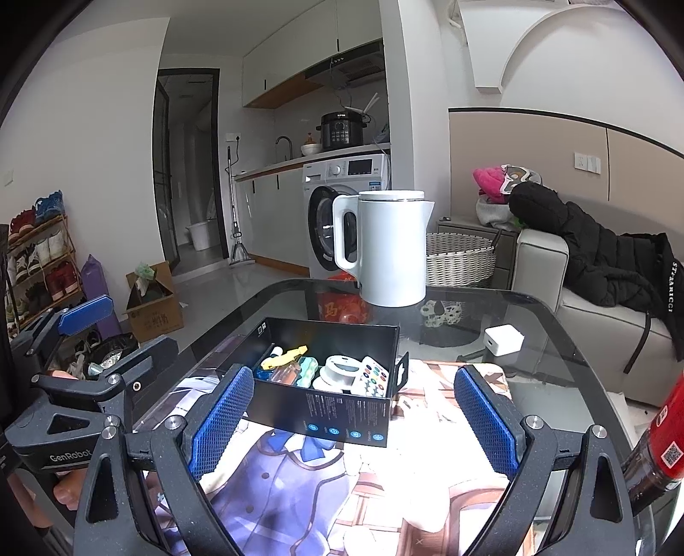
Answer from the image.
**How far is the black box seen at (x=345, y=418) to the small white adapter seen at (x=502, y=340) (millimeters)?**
~267 millimeters

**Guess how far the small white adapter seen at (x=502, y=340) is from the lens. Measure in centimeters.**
~34.7 centimeters

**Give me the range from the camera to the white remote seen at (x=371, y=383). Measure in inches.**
~11.0 inches

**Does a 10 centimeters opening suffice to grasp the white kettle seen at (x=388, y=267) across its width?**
no

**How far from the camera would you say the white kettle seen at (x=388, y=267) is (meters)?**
~0.496 meters

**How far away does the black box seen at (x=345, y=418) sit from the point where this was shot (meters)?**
~0.221 meters

